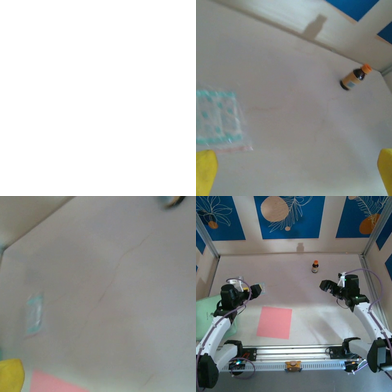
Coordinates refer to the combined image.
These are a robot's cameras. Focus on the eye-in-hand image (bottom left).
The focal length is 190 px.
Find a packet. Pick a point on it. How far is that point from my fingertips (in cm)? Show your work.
Where the fingertips would meet: pixel (117, 368), depth: about 9.4 cm
Packet: pixel (35, 313), depth: about 49.6 cm
Forward = object depth - fingertip depth = 49.6 - 9.4 = 40.2 cm
Right of the fingertips: about -21.1 cm
Down from the fingertips: about 0.0 cm
Total distance = sqrt(forward^2 + right^2 + down^2) = sqrt(40.2^2 + (-21.1)^2 + 0.0^2) = 45.4 cm
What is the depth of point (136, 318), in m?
0.298
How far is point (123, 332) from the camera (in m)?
0.307
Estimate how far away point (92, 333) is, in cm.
35.2
